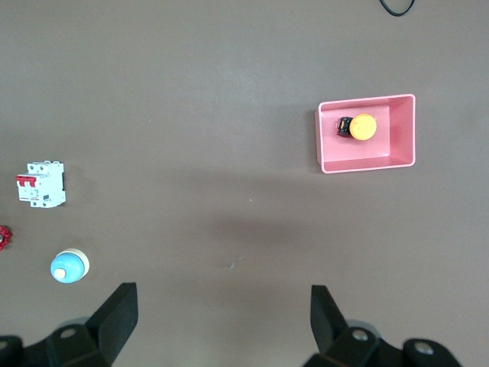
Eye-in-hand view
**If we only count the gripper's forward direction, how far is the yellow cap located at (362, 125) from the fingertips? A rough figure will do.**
around 0.29 m

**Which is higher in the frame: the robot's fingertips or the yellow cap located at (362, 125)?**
the yellow cap located at (362, 125)

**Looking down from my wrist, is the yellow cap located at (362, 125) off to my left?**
no

